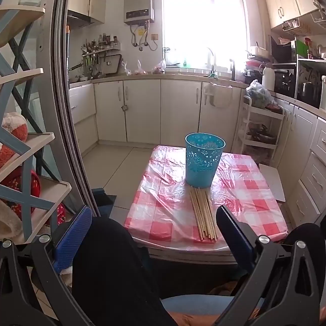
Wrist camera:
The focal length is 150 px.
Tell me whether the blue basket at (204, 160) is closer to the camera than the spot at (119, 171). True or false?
True.
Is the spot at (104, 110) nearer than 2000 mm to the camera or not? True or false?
True.
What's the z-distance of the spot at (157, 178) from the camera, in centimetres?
56.1
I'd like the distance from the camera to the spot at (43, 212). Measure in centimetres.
28.7
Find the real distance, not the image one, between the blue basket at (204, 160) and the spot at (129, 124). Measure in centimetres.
124.8
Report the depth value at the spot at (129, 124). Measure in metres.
1.543
